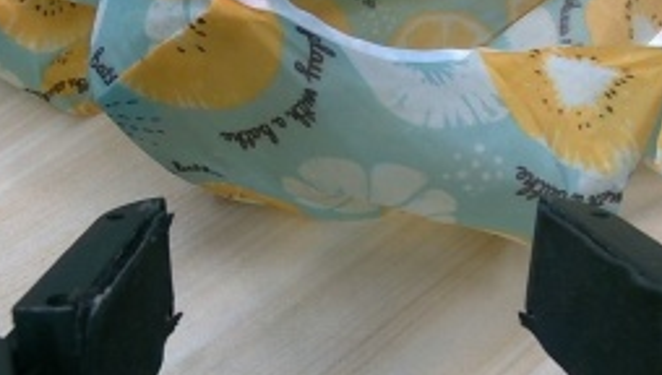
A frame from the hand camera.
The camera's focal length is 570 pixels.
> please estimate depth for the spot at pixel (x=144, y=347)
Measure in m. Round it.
0.09 metres
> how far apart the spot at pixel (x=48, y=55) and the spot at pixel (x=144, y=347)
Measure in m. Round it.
0.13 metres
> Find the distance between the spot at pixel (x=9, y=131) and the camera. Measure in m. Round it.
0.19 metres
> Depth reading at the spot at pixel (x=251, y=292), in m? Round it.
0.17 metres
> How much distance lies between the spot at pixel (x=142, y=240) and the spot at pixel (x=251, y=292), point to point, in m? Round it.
0.09 metres
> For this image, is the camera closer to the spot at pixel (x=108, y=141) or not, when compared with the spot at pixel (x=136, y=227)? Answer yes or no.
no
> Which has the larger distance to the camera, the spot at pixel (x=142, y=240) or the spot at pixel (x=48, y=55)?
the spot at pixel (x=48, y=55)
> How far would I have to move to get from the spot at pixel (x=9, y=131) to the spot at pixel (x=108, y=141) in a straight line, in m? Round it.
0.04 metres
